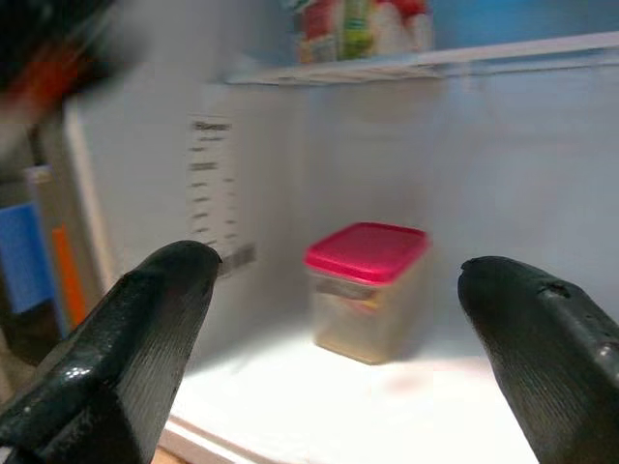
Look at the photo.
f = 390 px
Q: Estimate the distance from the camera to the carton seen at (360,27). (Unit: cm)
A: The camera is 22.4 centimetres from the carton seen at (360,27).
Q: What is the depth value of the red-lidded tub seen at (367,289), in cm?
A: It's roughly 23.2 centimetres from the lens.
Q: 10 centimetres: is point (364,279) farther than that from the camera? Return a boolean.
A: True
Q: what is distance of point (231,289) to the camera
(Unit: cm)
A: I'd say 29.4 centimetres.
